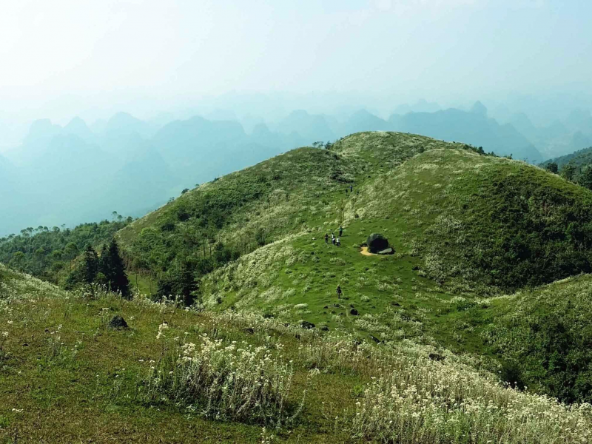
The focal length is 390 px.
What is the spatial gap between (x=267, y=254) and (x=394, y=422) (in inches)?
2211

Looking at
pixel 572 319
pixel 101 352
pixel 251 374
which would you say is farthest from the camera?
pixel 572 319

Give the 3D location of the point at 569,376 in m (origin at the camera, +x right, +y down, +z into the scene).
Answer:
(22.51, 12.73, 32.88)

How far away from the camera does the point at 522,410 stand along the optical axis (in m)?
14.7

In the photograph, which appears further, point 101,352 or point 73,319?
point 73,319

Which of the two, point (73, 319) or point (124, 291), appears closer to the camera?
point (73, 319)

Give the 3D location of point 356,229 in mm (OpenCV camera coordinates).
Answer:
(10557, 1261, 68883)

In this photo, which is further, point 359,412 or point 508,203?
point 508,203

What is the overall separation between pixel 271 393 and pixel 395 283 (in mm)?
37476

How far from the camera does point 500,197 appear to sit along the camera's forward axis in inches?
2561

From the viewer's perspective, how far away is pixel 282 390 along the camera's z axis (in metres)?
14.1

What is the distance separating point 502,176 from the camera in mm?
70683

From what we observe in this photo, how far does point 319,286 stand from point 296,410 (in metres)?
35.1

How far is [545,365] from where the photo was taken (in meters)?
34.6

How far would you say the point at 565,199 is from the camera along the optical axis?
2451 inches

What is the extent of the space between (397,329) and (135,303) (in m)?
24.3

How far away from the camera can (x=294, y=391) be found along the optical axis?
15.8 metres

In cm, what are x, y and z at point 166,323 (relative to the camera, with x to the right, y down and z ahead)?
(-728, 571, 2160)

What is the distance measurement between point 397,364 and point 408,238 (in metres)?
40.1

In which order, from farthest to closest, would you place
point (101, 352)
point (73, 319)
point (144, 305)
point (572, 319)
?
point (572, 319), point (144, 305), point (73, 319), point (101, 352)

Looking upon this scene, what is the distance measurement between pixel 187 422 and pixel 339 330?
25040 mm

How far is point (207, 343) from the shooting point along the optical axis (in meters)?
15.4

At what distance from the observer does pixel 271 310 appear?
150 ft
